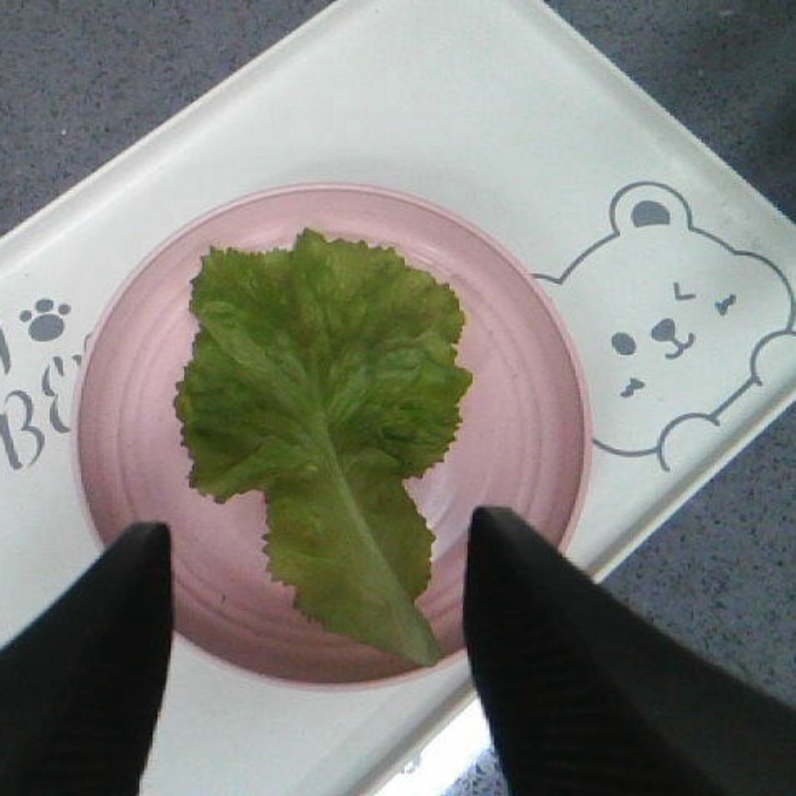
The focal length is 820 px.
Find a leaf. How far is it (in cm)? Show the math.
Position in the image: (324, 415)
Edges: (297, 609), (340, 240)
Size in pixels = √((340 - 297)² + (609 - 240)²) = 371 px
Physical size ≈ 14.7 cm
Distance = focal length · physical size / size in pixels = 820 · 14.7 / 371 = 32.5 cm
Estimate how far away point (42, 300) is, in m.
0.352
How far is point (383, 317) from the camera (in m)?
0.329
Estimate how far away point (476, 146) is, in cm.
37.1
